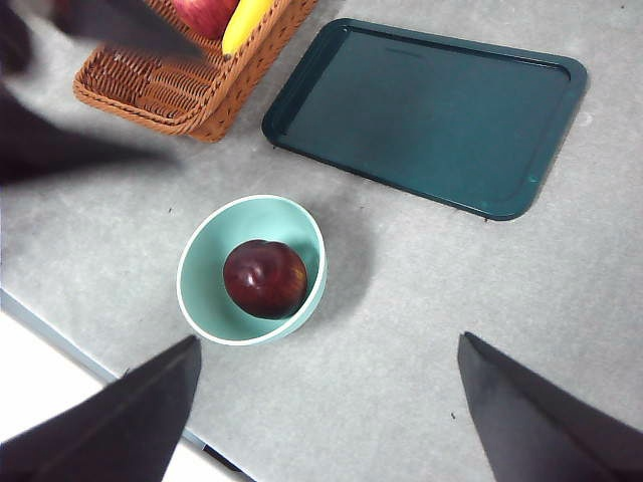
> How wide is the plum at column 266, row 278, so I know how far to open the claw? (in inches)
2.5
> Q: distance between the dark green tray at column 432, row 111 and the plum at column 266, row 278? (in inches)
8.6
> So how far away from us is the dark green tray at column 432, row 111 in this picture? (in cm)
41.2
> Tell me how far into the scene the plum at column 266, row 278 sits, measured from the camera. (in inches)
12.9
